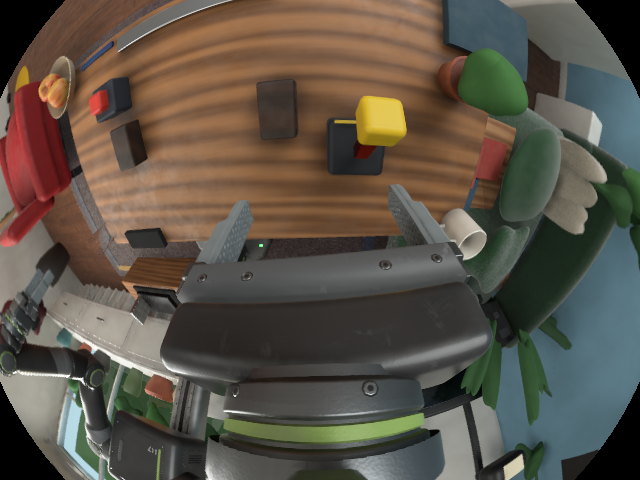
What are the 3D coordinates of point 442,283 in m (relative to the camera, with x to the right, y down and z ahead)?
(0.042, 0.015, 0.064)

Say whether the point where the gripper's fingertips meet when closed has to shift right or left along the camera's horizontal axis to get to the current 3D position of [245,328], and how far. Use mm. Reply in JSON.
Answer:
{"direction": "left", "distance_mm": 21}

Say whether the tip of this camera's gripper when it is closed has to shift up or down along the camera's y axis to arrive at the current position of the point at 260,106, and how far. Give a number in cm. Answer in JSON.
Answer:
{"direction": "up", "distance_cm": 17.7}

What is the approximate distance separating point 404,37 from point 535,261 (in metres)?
1.632

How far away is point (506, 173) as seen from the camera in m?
0.582

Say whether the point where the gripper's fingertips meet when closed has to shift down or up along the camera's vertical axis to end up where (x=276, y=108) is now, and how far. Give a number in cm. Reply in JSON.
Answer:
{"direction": "up", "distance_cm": 17.3}

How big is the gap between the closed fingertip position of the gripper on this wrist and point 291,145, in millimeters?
255

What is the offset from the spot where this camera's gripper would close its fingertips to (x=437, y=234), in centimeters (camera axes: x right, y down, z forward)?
(6.3, 2.7, -6.2)

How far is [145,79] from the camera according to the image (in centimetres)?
23.0

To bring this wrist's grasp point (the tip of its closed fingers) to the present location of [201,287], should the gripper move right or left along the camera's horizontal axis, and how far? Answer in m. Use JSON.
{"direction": "left", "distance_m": 0.045}

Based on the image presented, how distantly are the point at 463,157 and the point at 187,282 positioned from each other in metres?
0.521

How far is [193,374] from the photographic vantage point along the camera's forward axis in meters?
0.047

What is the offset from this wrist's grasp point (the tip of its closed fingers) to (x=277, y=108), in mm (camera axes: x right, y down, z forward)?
(-64, -173, 116)

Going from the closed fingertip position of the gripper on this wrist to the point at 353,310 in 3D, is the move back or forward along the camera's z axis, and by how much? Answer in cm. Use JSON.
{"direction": "back", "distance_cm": 10.3}

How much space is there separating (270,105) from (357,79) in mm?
158

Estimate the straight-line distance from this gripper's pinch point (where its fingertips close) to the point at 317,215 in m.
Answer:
0.303

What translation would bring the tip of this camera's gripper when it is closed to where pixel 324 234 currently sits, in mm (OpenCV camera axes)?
(12, 17, 336)

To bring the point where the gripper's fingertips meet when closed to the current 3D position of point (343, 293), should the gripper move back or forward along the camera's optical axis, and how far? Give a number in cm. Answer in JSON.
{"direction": "back", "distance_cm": 9.7}

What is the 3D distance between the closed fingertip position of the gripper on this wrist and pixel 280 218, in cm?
31.6

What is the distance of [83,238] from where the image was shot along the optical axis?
1.377 m
